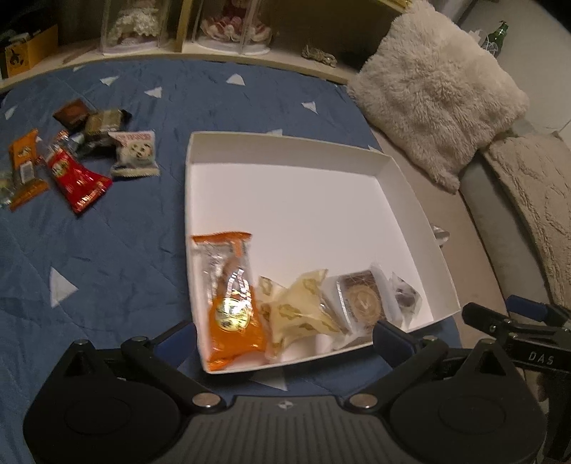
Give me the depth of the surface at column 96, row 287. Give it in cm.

22.0 cm

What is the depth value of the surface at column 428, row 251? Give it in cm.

34.9 cm

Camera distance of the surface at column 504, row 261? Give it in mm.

458 mm

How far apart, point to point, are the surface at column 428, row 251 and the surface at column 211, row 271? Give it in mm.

300 mm

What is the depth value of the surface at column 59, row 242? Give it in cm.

21.7 cm

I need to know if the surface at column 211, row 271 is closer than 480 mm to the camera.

yes

